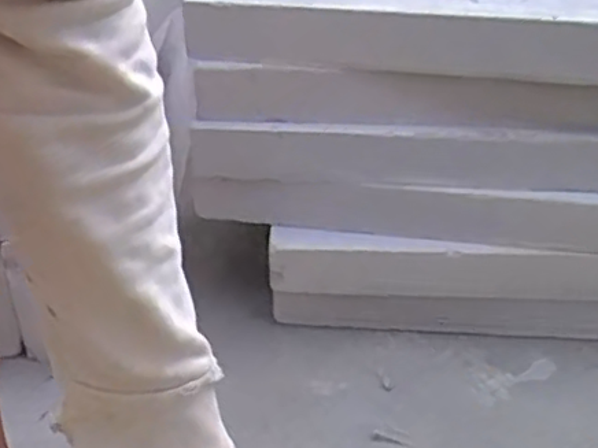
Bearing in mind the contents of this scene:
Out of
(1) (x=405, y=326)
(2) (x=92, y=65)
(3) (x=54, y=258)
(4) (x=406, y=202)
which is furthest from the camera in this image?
(1) (x=405, y=326)

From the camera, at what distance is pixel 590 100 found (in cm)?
93.4

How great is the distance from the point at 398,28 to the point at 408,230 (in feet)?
0.831

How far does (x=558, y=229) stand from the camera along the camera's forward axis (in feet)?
3.364

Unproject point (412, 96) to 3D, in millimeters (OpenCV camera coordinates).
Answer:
(139, -157, 957)

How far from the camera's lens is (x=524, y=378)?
3.455 feet

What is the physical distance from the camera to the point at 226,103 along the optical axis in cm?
104.2

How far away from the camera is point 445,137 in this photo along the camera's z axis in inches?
37.32

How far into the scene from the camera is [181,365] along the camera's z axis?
41.2cm

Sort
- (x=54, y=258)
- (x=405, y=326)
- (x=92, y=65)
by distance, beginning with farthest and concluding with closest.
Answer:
(x=405, y=326) → (x=54, y=258) → (x=92, y=65)

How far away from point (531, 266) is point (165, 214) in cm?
75.3

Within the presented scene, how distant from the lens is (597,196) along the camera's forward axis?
1005mm

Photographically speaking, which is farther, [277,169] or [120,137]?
[277,169]

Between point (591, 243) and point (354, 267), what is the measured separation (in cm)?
31.3

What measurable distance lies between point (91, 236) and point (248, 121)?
26.72 inches

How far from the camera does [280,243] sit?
1026 millimetres

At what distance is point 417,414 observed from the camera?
98.8cm

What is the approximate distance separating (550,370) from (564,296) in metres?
0.101

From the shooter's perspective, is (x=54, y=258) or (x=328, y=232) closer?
(x=54, y=258)

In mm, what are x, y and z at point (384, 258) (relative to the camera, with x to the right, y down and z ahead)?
(111, 44, 1018)

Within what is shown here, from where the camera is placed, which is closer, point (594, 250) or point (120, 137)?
point (120, 137)

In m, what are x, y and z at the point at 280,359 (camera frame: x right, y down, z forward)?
(-0.025, 0.183, 1.062)

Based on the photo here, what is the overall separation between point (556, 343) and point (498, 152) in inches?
12.53
